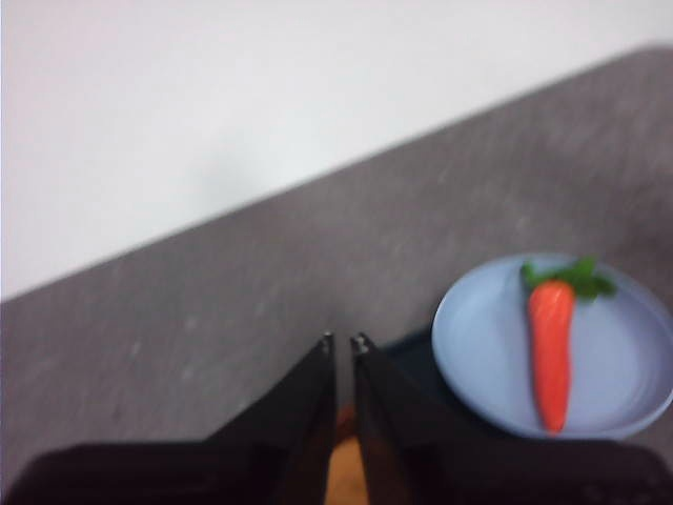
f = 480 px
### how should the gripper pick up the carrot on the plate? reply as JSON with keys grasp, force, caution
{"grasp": "close the fingers across the narrow width of the body", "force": "light to moderate", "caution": "avoid pulling on the leafy top and don't tip the plate"}

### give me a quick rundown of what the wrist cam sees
A dark speckled surface runs across the view with a plain white area behind it. A round plate on the right holds an orange-red carrot with a leafy top. The black gripper is at the bottom, with a blurry orange-tan object and something dark partly visible around the fingers.

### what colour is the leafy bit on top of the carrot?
The leafy top is green.

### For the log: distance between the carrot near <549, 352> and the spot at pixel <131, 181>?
55.1 centimeters

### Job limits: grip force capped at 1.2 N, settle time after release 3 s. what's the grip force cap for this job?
The grip force is capped at 1.2 N.

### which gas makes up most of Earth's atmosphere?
Nitrogen makes up most of Earth's atmosphere, at about 78 percent.

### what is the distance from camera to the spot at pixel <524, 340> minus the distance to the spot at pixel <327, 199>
-25.8 centimeters

